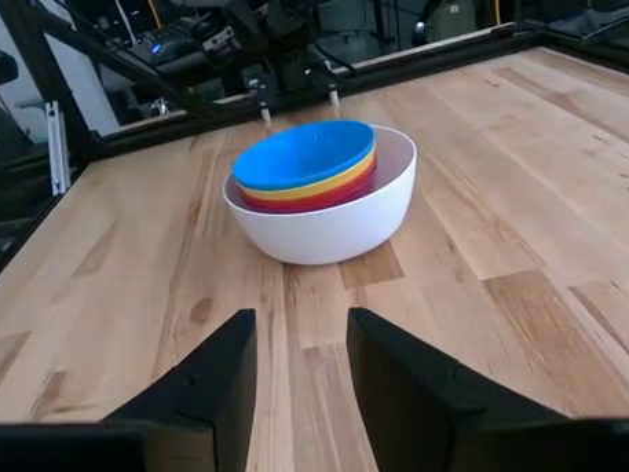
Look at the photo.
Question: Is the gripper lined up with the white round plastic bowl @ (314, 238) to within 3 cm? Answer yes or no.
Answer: No

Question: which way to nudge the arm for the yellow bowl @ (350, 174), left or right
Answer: Right

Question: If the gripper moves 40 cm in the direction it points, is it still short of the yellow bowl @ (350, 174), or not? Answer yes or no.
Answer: No

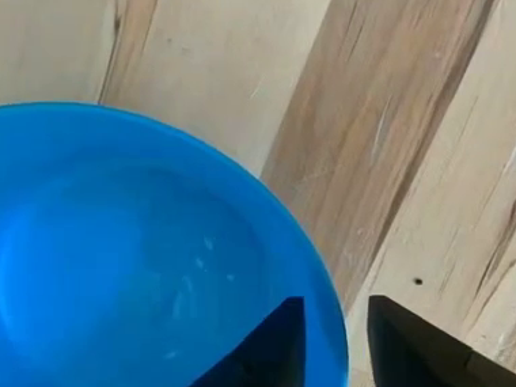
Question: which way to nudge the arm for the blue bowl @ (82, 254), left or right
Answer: Left

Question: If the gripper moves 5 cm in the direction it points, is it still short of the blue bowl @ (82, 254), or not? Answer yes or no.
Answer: No

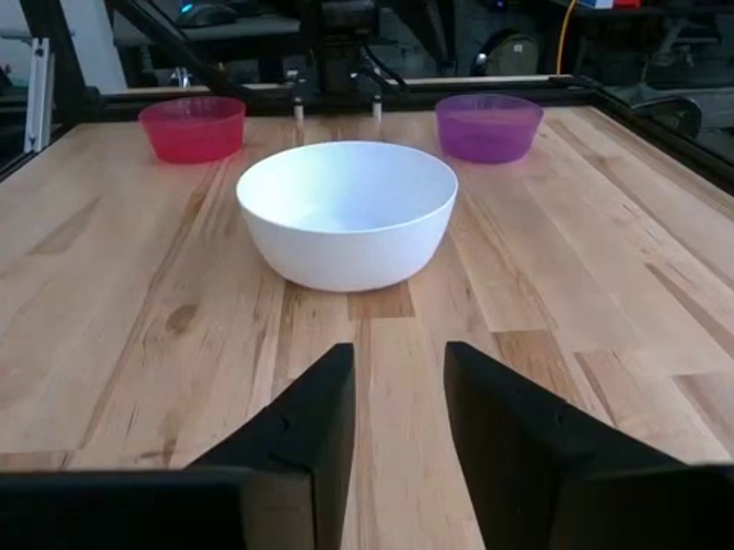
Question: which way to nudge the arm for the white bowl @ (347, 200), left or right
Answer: Left

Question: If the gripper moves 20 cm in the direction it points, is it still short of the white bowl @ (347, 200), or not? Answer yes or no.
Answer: Yes

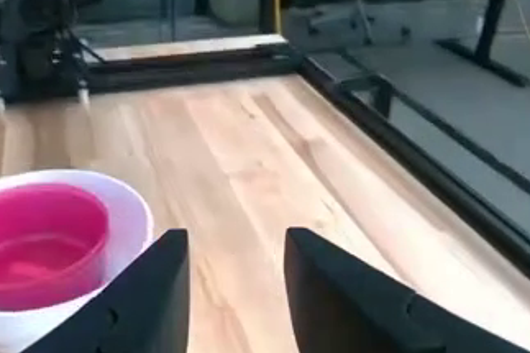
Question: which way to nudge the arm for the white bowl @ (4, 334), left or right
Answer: Left

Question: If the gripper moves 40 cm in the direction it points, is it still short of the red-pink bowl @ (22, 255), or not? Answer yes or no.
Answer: No

